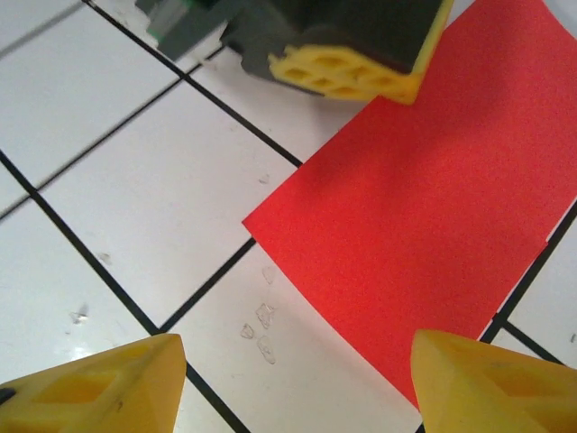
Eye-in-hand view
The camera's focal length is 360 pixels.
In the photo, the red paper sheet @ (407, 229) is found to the right of the gripper.
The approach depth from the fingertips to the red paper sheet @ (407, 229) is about 7.0 cm.
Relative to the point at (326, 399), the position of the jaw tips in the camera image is higher.
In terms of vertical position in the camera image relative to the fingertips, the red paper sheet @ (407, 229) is further up.
